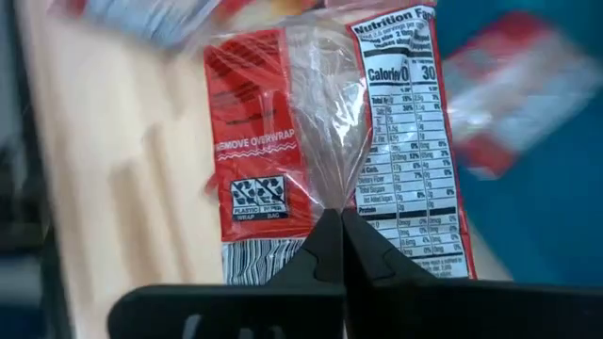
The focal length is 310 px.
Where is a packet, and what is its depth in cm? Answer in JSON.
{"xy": [524, 80], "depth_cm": 27.0}
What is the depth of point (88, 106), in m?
0.33
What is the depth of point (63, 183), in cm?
30.6
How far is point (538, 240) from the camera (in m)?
0.24
